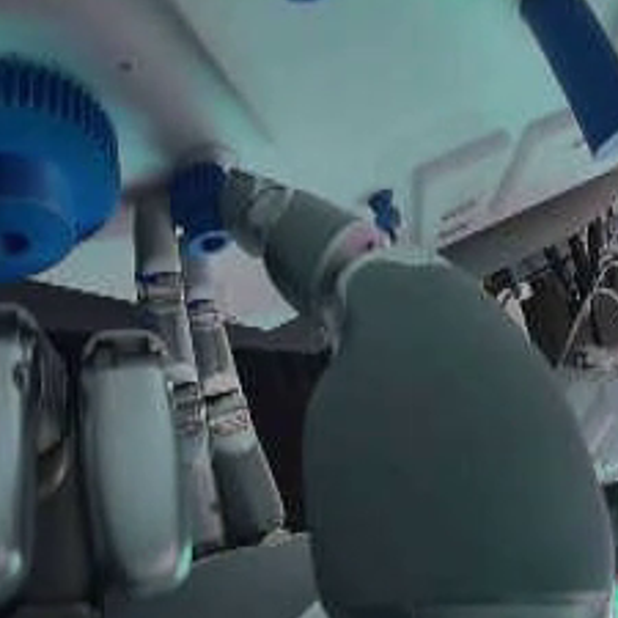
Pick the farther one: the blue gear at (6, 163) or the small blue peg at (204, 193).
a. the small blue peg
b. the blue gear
a. the small blue peg
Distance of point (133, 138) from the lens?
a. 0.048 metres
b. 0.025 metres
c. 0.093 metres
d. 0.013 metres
c. 0.093 metres
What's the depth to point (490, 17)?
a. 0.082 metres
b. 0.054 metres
a. 0.082 metres
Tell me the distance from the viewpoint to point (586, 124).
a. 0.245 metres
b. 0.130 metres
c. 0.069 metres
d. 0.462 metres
c. 0.069 metres
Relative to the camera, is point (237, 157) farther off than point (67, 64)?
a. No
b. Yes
b. Yes
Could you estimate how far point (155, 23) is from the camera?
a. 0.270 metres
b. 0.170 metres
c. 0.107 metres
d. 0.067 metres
d. 0.067 metres
